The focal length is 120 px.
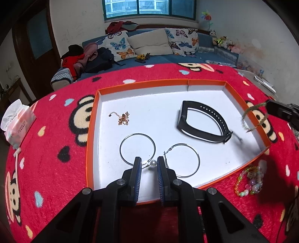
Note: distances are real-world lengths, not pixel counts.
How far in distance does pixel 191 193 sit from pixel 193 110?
164 millimetres

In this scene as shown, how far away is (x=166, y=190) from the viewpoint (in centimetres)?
7.2

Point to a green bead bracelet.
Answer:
[250,119]

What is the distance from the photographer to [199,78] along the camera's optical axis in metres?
0.278

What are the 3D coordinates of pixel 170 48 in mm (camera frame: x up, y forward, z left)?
(1188, 1344, -292)

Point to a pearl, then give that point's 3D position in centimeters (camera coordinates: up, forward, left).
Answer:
[153, 162], at (-4.2, 14.2, -0.5)

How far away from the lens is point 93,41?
1.090 metres

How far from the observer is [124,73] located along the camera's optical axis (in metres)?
0.298

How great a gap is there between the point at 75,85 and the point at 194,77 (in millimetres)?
354

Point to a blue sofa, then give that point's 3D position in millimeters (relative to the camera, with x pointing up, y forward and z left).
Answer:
[163, 59], at (861, 1207, -168)

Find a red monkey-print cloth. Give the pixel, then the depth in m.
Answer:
(55, 149), 0.156 m

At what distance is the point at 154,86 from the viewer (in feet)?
0.699

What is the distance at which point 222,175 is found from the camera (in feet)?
0.429

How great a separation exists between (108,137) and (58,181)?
0.115m

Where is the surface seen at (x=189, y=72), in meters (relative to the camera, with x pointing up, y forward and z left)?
(0.170, 0.297, -0.118)

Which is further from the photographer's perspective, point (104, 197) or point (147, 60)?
point (147, 60)

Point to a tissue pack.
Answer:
(15, 122)

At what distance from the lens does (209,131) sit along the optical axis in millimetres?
173

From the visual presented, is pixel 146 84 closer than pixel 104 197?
No

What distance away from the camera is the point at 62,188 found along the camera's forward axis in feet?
0.386

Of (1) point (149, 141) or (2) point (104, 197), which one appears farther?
(1) point (149, 141)

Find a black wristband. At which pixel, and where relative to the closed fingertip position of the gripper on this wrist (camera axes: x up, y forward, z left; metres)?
(202, 121), offset (0.050, 0.054, -0.092)

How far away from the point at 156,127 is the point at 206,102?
0.124 m
